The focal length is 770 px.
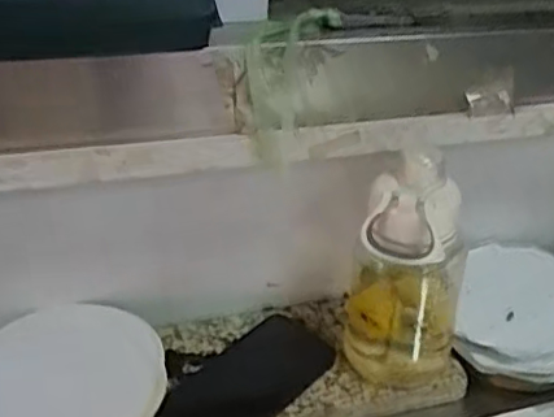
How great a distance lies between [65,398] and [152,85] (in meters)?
0.278

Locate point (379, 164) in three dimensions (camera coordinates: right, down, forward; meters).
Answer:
(0.079, -0.034, 0.584)

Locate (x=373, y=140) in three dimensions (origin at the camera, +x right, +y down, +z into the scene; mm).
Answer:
(72, -51, 574)

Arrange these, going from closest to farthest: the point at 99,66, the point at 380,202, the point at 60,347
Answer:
the point at 99,66 → the point at 380,202 → the point at 60,347

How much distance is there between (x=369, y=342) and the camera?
25.22 inches

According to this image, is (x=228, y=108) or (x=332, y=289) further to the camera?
(x=332, y=289)

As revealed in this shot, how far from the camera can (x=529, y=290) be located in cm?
68.3

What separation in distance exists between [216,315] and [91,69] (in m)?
0.286

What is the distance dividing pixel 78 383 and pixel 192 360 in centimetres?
9.2

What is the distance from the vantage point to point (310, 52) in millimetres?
540

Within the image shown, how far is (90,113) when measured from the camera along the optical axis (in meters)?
0.521

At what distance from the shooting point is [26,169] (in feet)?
1.697

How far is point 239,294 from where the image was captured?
0.701 meters

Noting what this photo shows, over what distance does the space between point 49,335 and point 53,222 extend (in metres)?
0.090

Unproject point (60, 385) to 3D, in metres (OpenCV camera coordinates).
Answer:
(-0.173, 0.142, 0.637)

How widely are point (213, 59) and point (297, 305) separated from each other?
273 mm

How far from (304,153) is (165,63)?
11.3cm

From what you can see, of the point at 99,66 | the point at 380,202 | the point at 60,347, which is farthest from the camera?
the point at 60,347

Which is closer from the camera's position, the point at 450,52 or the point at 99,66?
the point at 99,66

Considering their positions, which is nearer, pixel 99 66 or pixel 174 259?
pixel 99 66

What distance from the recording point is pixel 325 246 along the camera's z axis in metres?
0.672

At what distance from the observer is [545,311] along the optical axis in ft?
2.196

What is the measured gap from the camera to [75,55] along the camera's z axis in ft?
1.641
